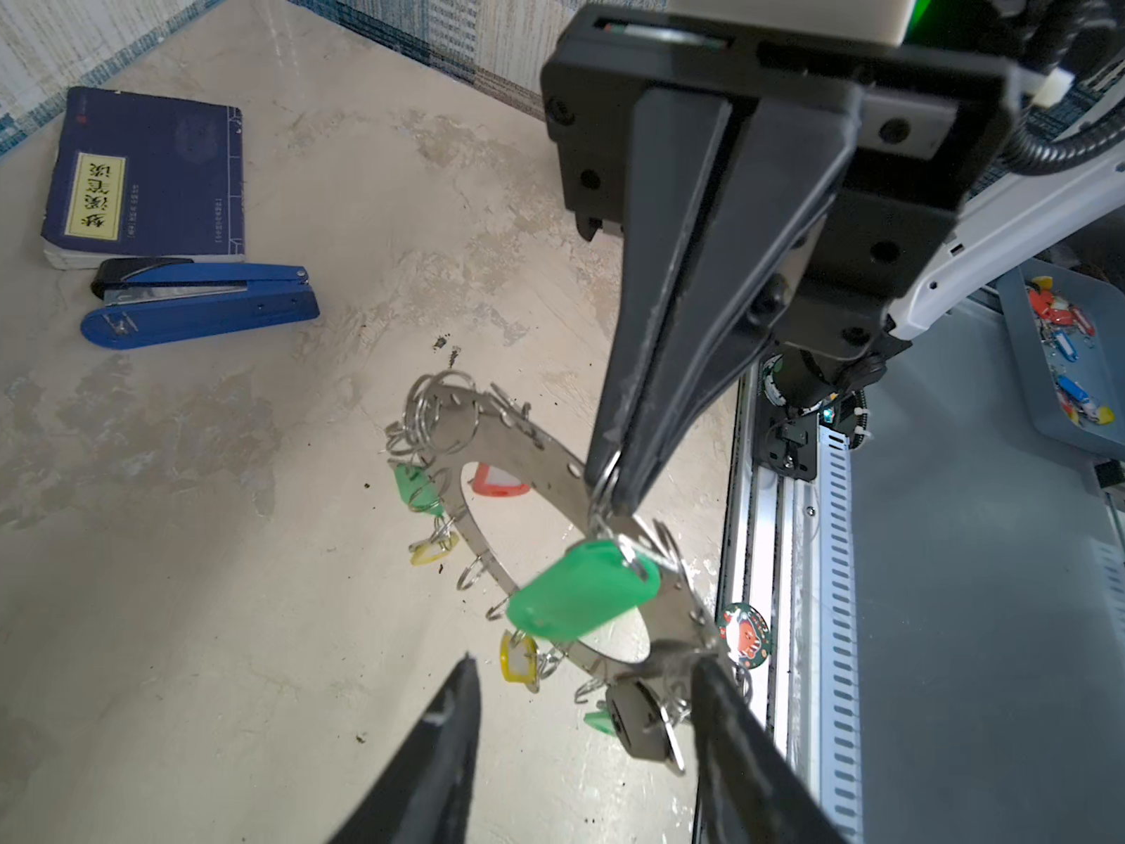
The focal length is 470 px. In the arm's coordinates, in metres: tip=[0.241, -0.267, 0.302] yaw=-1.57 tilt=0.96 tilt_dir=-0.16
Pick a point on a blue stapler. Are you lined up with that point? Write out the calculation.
Blue stapler: pixel (198, 303)
Spot straight below the gripper: (487, 675)
Error right in the picture ~ -0.246 m
Error up in the picture ~ 0.241 m
Picture right, in the arm's axes = (cos(yaw), sin(yaw)) = (cos(-1.57), sin(-1.57)) = (0.001, -1.000)
Picture up, in the arm's axes = (-sin(yaw), cos(yaw)) = (1.000, 0.001)
Move = error right * picture right + error up * picture up = -0.246 * (0.001, -1.000) + 0.241 * (1.000, 0.001) = (0.241, 0.246) m
Goal = tip + move = (0.241, -0.267) + (0.241, 0.246) = (0.482, -0.021) m
Length of the move = sqrt(0.241**2 + 0.246**2) = 0.344 m
Lined up (within 0.02 m)? 0.344 >= 0.02, so no
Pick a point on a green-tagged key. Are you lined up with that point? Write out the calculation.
Green-tagged key: pixel (583, 595)
Spot straight below the gripper: (487, 675)
Error right in the picture ~ 0.002 m
Error up in the picture ~ 0.016 m
Picture right, in the arm's axes = (cos(yaw), sin(yaw)) = (cos(-1.57), sin(-1.57)) = (0.001, -1.000)
Picture up, in the arm's axes = (-sin(yaw), cos(yaw)) = (1.000, 0.001)
Move = error right * picture right + error up * picture up = 0.002 * (0.001, -1.000) + 0.016 * (1.000, 0.001) = (0.016, -0.002) m
Goal = tip + move = (0.241, -0.267) + (0.016, -0.002) = (0.257, -0.269) m
Length of the move = sqrt(0.016**2 + (-0.002)**2) = 0.016 m
Lined up (within 0.02 m)? 0.016 < 0.02, so yes
